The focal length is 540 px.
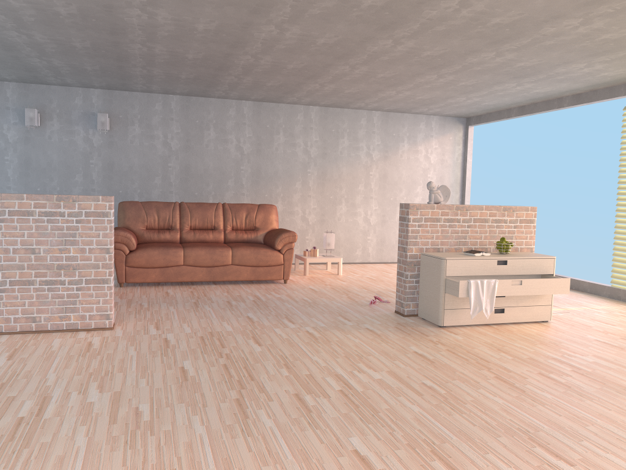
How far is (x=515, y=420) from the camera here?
2.77 metres

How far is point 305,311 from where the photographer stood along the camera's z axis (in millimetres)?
5191

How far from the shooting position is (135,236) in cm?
656

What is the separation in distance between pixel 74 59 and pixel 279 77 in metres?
2.22

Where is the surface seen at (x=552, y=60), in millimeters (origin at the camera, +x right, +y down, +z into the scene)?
(2308, -1683, 5228)

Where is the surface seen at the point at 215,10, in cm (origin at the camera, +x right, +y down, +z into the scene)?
(-73, -168, 405)

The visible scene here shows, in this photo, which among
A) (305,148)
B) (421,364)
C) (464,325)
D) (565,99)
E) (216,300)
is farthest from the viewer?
(305,148)

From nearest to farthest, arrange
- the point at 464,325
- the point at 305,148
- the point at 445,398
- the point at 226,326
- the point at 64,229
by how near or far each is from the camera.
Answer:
the point at 445,398
the point at 64,229
the point at 226,326
the point at 464,325
the point at 305,148

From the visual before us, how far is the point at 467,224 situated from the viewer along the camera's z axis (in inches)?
204

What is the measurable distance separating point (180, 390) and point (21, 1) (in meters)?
3.09

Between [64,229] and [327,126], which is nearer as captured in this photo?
[64,229]

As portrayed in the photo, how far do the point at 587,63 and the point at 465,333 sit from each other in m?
2.98

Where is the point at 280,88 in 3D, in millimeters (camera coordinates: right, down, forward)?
(-417, -1903, 7048)

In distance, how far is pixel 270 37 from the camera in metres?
4.74

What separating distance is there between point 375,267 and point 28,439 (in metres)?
6.50

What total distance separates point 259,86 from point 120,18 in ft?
9.11

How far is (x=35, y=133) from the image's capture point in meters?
7.30

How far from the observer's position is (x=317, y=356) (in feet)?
12.3

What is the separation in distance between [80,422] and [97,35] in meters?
3.58

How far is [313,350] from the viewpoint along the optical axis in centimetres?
390

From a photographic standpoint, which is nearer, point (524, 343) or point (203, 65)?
point (524, 343)

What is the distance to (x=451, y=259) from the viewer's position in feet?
15.2

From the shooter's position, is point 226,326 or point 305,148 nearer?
point 226,326
